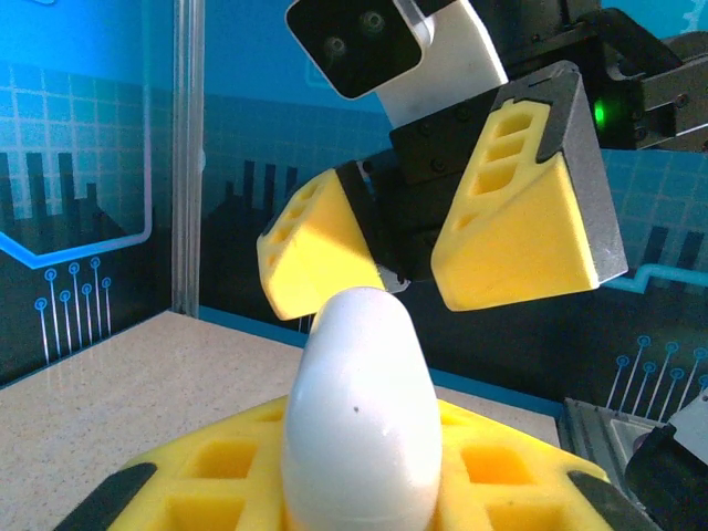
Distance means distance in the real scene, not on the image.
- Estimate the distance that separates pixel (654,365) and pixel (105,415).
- About 30.1 in.
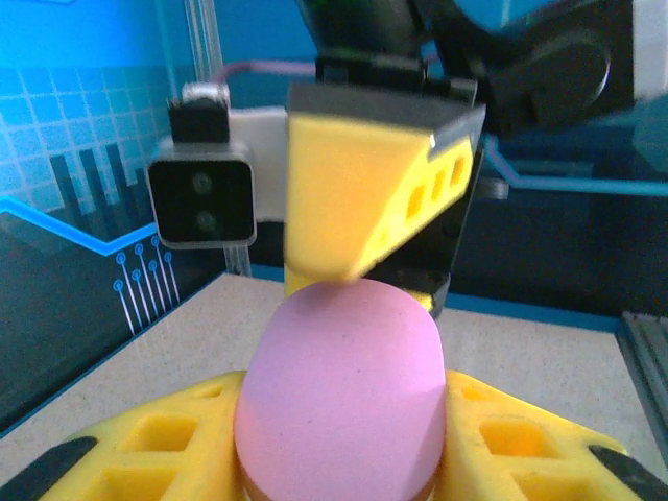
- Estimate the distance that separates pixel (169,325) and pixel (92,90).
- About 14.8 in.
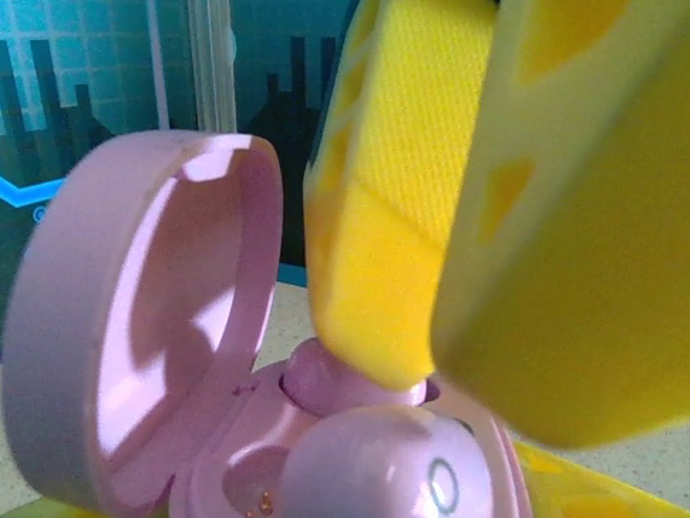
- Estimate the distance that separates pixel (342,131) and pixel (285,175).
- About 27.0 in.
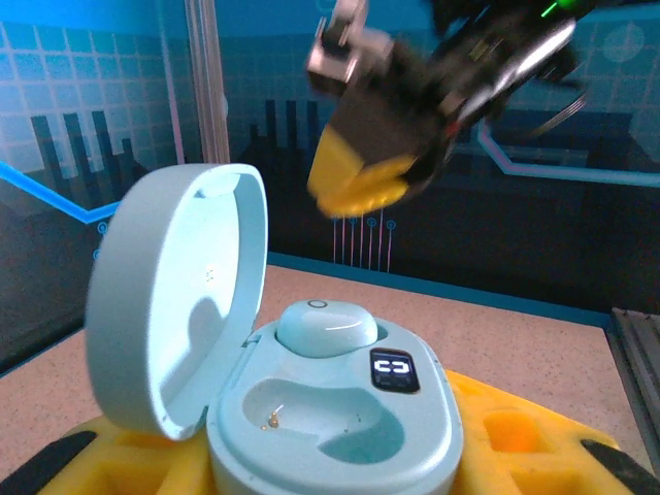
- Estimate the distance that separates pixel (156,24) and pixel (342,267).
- About 20.8 in.
